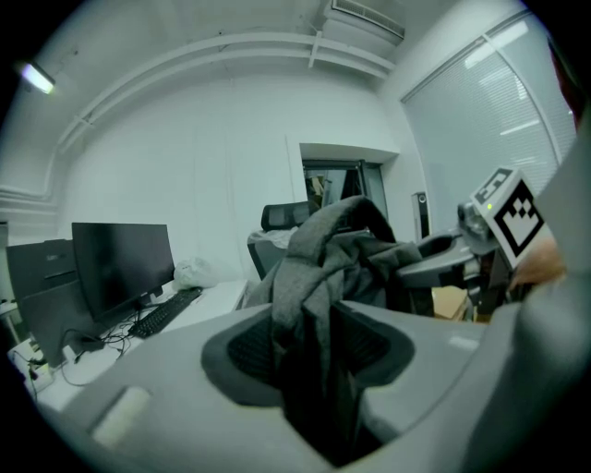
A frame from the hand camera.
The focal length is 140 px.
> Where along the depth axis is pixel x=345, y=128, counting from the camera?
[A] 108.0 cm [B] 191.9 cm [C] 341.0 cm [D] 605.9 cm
A
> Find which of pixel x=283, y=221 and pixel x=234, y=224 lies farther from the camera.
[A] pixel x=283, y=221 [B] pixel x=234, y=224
B
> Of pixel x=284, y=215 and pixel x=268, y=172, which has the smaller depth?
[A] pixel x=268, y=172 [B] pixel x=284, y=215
B
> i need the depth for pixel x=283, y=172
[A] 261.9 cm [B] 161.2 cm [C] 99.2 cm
C
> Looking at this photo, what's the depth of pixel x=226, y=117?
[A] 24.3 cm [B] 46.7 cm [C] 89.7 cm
C
